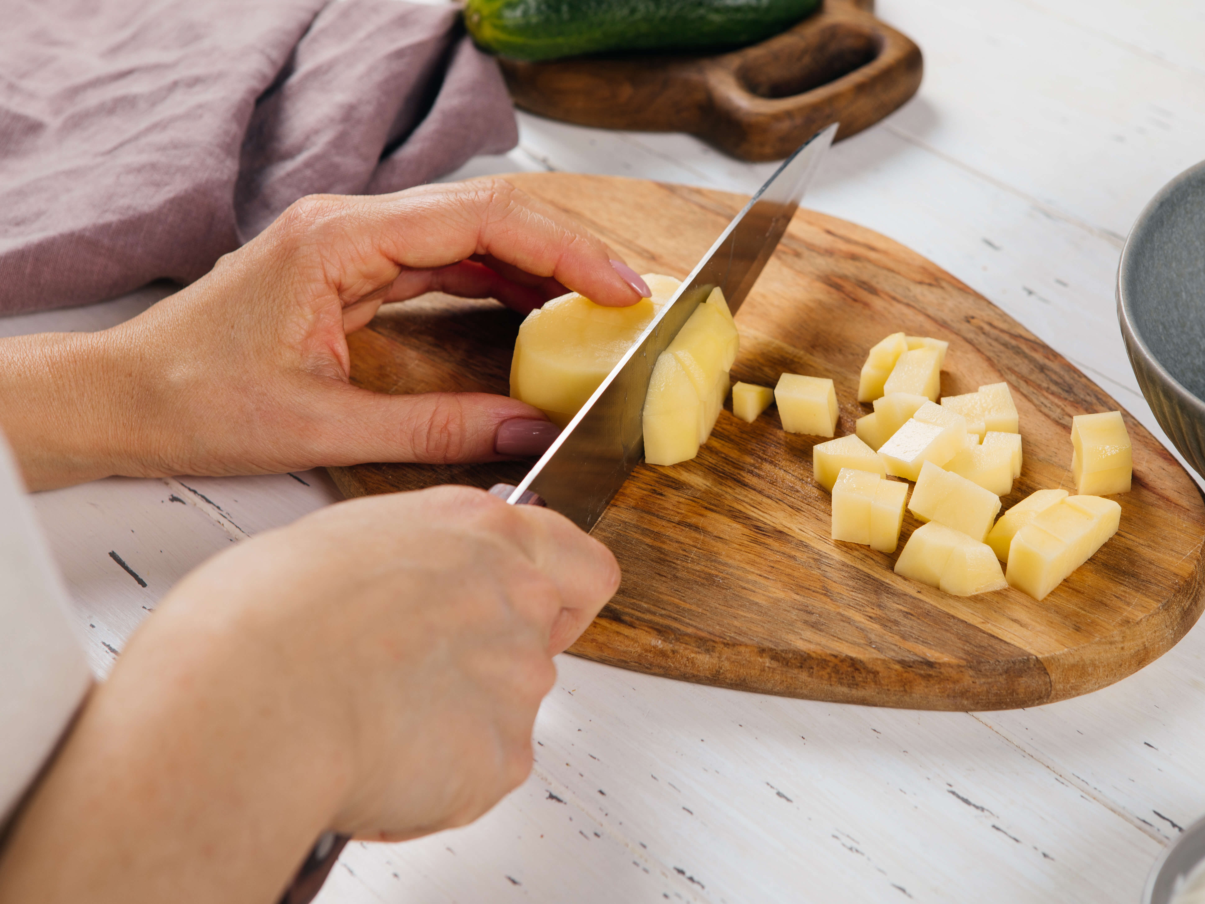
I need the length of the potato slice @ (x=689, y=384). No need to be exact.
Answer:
about 6 centimetres
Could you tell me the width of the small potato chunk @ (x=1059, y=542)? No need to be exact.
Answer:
about 2 centimetres
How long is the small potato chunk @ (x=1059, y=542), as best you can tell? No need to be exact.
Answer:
about 4 centimetres
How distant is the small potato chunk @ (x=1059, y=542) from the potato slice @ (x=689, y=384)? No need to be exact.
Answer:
about 13 centimetres
